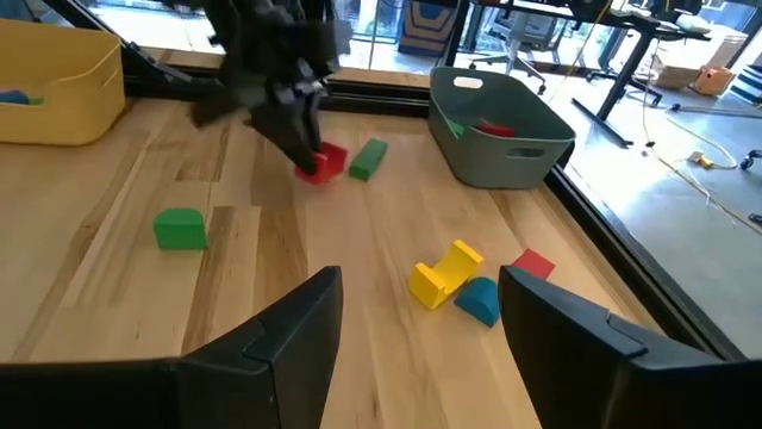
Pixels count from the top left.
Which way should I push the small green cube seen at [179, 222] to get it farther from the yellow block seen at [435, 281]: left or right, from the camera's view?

left

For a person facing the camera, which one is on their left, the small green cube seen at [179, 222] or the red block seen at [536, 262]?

the red block

